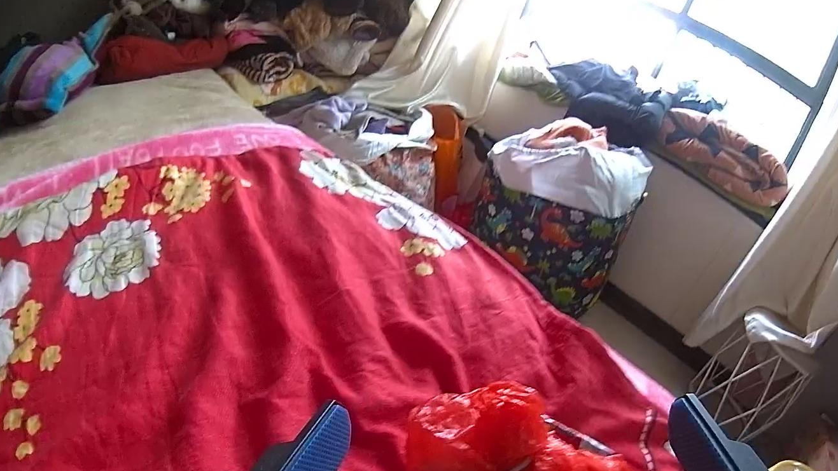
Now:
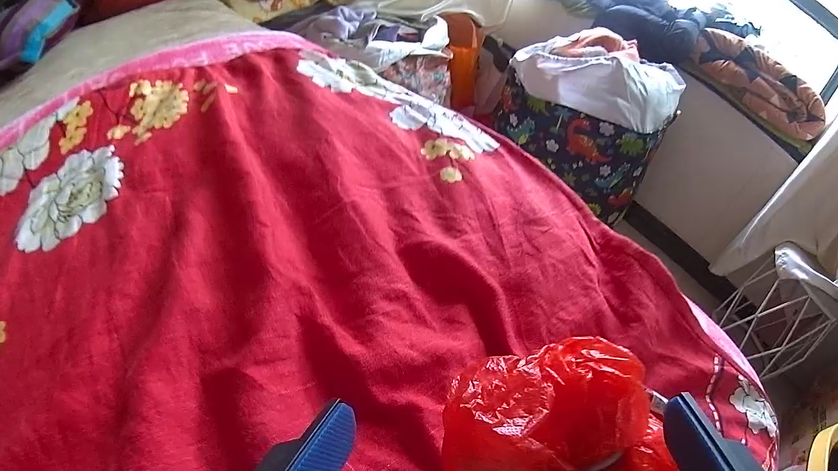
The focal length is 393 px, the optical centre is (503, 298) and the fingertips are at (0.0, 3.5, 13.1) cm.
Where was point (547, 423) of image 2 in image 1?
[473, 435]
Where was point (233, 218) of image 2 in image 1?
[257, 295]
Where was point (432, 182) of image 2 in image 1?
[408, 275]
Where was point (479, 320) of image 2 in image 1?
[441, 379]
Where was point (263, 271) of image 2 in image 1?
[284, 335]
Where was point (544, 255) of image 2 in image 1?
[495, 332]
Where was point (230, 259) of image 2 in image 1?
[257, 325]
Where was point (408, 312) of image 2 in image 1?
[387, 371]
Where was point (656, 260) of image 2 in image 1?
[590, 334]
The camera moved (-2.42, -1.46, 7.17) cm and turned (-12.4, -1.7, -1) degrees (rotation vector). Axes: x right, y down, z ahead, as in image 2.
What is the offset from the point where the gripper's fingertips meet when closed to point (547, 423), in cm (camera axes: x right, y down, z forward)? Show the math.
Same point in image 1: (473, 435)
Lens distortion: small
Corrected for the turn = (473, 435) rotated by (12.4, 1.7, 1) degrees = (484, 344)
Disparity in y = 344 − 423 = -79 px
Pixels from centre = 344 − 298 = 46 px
Depth = (focal length × move down − pixels from centre × move ahead) / disparity = (393 × (-1.46) − 46 × 7.17) / (-79) = (-573.78 − 329.82) / (-79) = -903.6 / (-79) = 11.4 cm
Right of the camera ≈ 1.3 cm
Down from the camera ≈ 3.8 cm
From the fingertips = (right, down, depth) − fingertips = (1.3, 3.8, 11.4) − (0.0, 3.5, 13.1) = (1.3, 0.3, -1.7) cm
Would the fingertips close on that exact spot? yes
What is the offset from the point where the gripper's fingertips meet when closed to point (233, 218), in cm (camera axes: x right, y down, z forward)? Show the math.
Same point in image 1: (257, 295)
Lens distortion: too large to triangulate
Depth ≈ 17.5 cm
Right of the camera ≈ -14.9 cm
Down from the camera ≈ -4.4 cm
From the fingertips = (right, down, depth) − fingertips = (-14.9, -4.4, 17.5) − (0.0, 3.5, 13.1) = (-14.9, -7.9, 4.4) cm
Would the fingertips close on that exact spot? no
